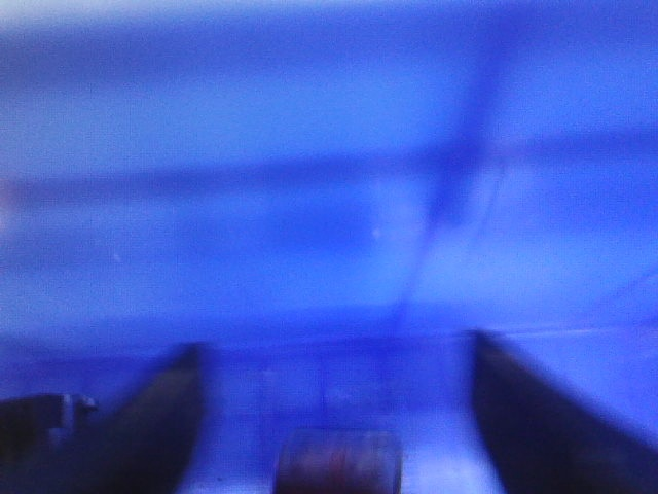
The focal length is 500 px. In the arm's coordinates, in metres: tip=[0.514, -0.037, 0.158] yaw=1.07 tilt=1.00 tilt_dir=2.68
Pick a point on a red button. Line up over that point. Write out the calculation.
Red button: at (339, 461)
Where the gripper would land: (336, 373)
Gap right in the picture: about -0.003 m
Gap up in the picture: about -0.006 m
Picture right, in the arm's axes = (cos(yaw), sin(yaw)) = (cos(1.07), sin(1.07)) = (0.480, 0.877)
Picture up, in the arm's axes = (-sin(yaw), cos(yaw)) = (-0.877, 0.480)
Move = gap right * picture right + gap up * picture up = -0.003 * (0.480, 0.877) + (-0.006) * (-0.877, 0.480) = (0.004, -0.006) m
Target = tip + move = (0.514, -0.037) + (0.004, -0.006) = (0.518, -0.043) m
Distance to move = sqrt(0.004^2 + (-0.006)^2) = 0.007 m
Already lined up (within 0.02 m)? 0.007 < 0.02, so yes
